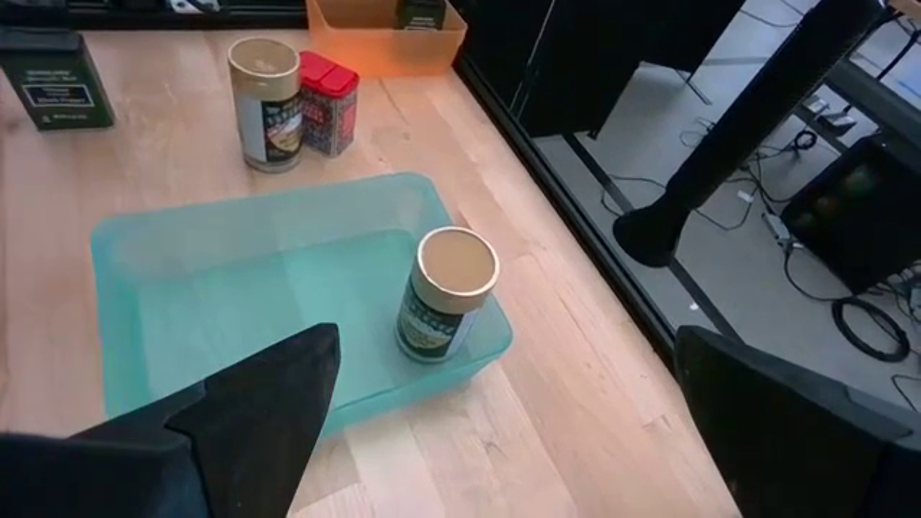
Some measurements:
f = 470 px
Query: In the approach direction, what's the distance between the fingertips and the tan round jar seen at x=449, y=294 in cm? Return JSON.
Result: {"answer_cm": 17.9}
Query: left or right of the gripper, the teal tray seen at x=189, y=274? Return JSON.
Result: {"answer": "left"}
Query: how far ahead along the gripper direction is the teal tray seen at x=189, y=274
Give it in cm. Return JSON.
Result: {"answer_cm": 25.5}
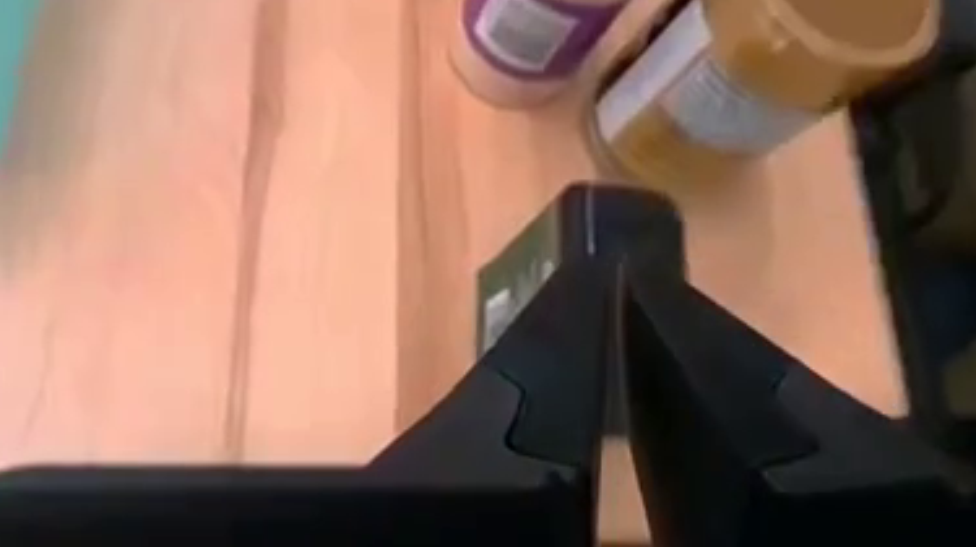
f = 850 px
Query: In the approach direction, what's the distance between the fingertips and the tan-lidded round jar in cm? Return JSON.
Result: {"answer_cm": 11.1}
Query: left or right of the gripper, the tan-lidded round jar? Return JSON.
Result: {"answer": "right"}
